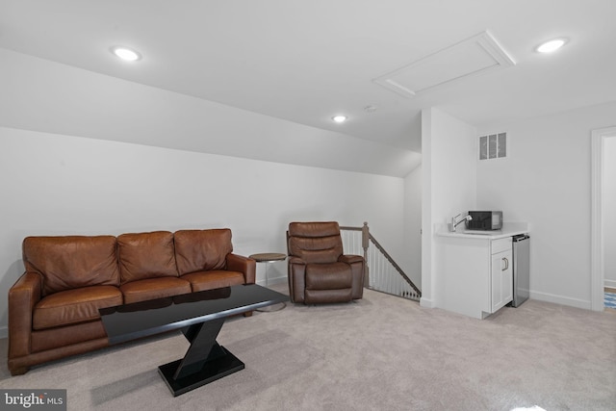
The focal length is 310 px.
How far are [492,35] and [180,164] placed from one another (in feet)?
12.0

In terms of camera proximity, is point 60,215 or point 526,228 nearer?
point 60,215

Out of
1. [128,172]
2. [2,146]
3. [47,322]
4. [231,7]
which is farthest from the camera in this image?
[128,172]

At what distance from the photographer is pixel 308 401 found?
1906 millimetres

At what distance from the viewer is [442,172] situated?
3.94m

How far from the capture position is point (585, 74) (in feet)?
9.37

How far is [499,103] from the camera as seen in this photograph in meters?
3.63

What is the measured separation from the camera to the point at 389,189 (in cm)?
690

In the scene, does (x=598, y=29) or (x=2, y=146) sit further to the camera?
(x=2, y=146)

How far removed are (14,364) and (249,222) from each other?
2969 millimetres

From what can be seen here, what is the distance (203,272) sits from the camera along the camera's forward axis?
3484 millimetres

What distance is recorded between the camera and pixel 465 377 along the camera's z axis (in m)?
2.17

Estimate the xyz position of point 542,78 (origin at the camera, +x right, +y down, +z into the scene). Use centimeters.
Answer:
(226, -122, 295)

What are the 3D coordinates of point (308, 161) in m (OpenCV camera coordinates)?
(0.01, -0.77, 5.33)

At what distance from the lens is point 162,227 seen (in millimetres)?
3980

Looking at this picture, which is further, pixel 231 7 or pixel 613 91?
pixel 613 91

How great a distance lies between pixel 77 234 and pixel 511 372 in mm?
4297

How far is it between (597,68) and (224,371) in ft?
13.2

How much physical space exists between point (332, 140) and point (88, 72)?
10.8 ft

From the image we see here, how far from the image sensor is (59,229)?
10.8ft

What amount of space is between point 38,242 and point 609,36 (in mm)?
4938

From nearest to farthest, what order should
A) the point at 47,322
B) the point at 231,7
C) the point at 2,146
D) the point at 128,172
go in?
the point at 231,7, the point at 47,322, the point at 2,146, the point at 128,172

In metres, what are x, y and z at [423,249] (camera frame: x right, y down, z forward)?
(1.45, 0.55, 3.83)
